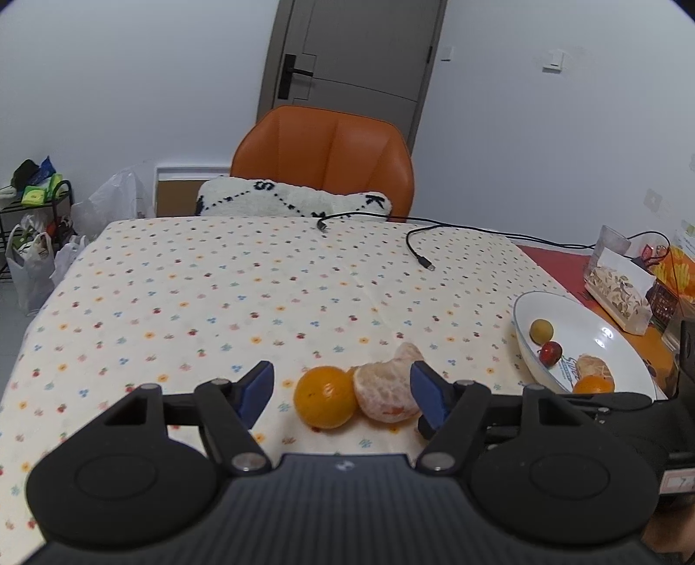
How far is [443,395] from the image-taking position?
0.342ft

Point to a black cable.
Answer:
(419, 258)

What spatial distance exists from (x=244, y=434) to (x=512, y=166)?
1.323m

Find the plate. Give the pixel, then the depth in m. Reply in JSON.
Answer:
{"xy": [617, 343], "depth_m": 0.291}

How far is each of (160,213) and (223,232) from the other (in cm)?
125.2

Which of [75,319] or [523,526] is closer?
[523,526]

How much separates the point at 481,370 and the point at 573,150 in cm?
100.1

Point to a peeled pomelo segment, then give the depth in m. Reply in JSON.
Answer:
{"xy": [388, 388], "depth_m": 0.186}

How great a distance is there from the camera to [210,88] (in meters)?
1.211

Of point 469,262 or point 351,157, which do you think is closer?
point 469,262

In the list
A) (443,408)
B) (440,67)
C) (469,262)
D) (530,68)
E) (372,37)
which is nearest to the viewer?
(443,408)

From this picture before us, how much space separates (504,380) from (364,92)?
162.4 centimetres

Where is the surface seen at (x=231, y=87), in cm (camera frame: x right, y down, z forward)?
(-53.6, -96.0, 124.4)

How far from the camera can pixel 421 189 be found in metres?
1.652

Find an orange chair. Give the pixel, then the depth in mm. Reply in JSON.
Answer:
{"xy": [323, 161], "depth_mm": 829}

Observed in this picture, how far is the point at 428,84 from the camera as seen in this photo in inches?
58.69

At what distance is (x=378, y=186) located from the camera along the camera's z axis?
80.5 centimetres

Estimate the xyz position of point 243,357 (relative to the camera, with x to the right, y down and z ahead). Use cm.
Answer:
(-7.5, 4.9, 22.8)

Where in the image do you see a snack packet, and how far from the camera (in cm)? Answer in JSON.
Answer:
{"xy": [619, 295], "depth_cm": 41.1}

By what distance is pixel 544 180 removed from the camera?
0.945m

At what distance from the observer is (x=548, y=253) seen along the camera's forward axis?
62.5cm

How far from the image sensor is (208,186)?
0.710 m
